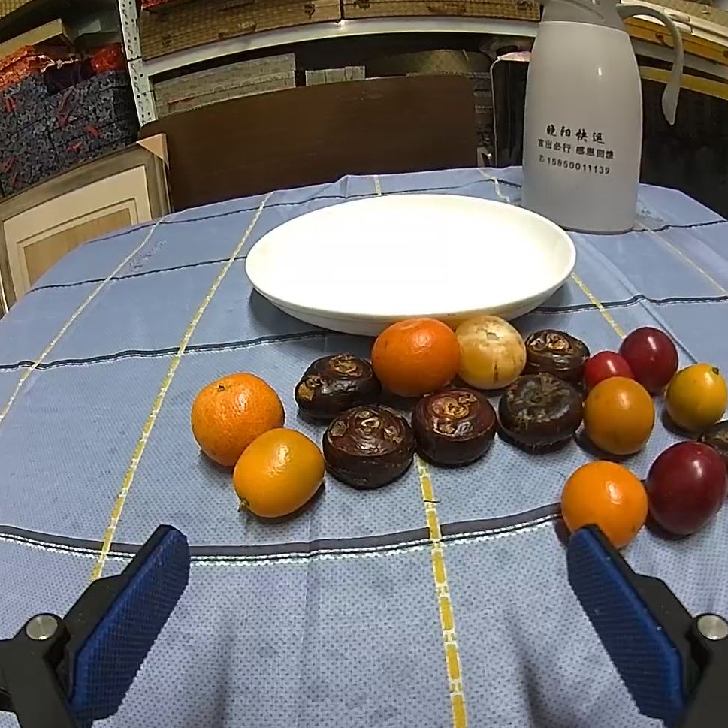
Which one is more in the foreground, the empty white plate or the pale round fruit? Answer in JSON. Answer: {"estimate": "pale round fruit"}
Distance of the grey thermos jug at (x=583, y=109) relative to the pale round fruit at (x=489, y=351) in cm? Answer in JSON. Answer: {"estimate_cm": 32.7}
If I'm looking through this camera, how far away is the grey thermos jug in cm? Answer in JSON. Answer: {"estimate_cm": 36.0}
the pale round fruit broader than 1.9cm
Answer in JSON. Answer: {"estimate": true}
